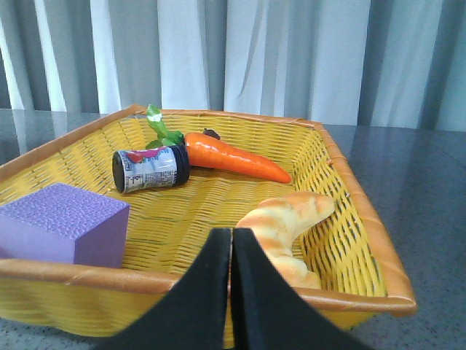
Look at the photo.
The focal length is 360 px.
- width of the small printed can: 4.2 centimeters
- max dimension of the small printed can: 8.5 centimeters
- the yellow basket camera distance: 18.7 centimeters
